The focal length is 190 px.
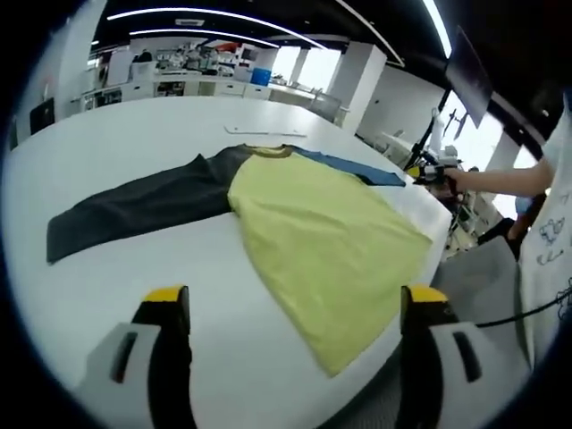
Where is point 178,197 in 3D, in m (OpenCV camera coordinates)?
(-0.167, -0.016, 0.237)

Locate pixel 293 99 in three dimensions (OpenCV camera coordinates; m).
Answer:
(0.000, -1.812, 2.751)

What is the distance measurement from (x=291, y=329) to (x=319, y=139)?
2.100 feet

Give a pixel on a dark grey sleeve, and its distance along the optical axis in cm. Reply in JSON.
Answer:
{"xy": [134, 210], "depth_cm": 19.0}

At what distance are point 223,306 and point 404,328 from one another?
156 millimetres

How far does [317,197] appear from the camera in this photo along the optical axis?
0.347 m

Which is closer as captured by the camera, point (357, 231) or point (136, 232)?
point (136, 232)

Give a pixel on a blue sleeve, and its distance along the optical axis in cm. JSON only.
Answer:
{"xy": [357, 167], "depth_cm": 56.0}

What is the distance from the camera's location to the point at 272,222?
257 millimetres

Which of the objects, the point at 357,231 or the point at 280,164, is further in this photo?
the point at 280,164

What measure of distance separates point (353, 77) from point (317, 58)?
235.1 cm

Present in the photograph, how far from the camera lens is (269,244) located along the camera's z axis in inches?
8.96

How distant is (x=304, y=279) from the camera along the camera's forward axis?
0.683ft

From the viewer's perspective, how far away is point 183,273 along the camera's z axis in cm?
16.6

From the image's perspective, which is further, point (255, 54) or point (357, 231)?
point (255, 54)

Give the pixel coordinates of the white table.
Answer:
(134,134)

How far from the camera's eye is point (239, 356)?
12.4cm

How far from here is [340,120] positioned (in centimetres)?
380.0

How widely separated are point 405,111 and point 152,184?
5.516 meters

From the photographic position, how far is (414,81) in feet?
11.182
